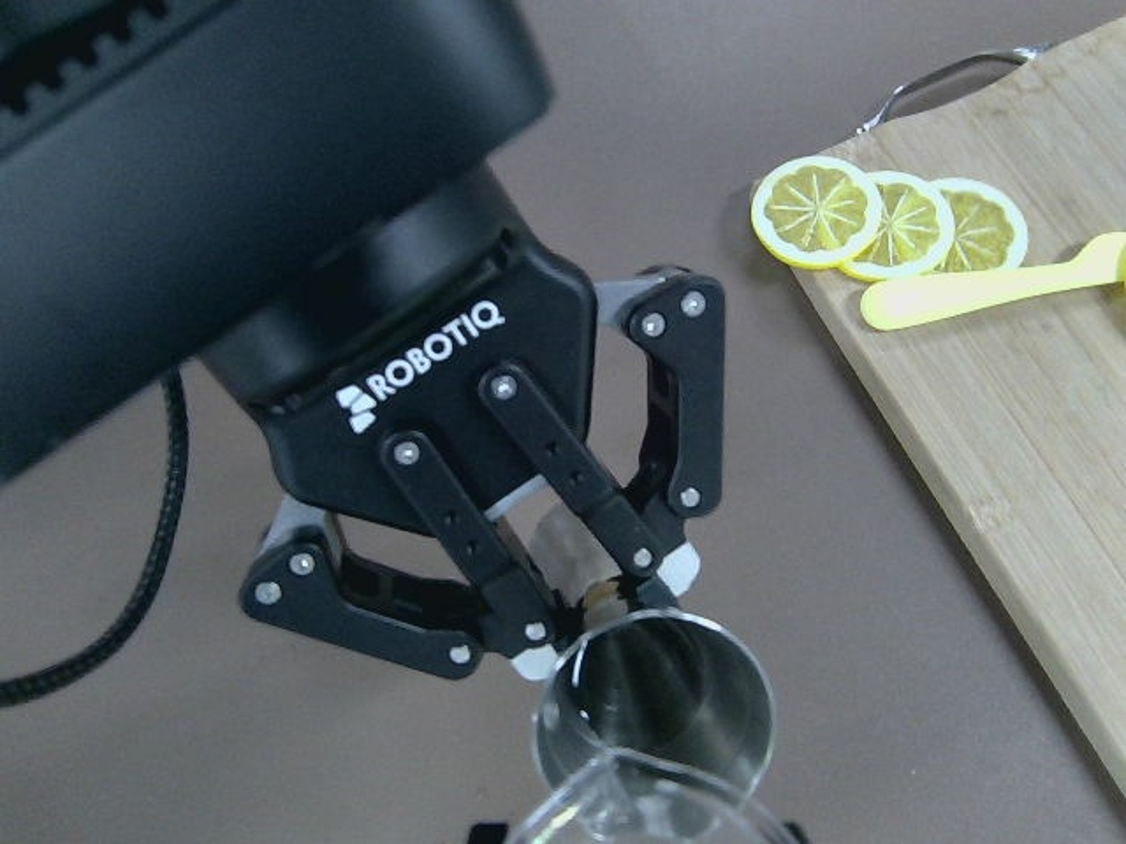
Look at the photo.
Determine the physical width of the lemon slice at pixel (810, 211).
about 5.6 cm
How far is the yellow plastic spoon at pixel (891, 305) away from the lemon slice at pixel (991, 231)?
about 6.3 cm
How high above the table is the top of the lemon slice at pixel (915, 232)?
about 2.8 cm
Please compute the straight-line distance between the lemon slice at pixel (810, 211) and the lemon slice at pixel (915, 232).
about 4.7 cm
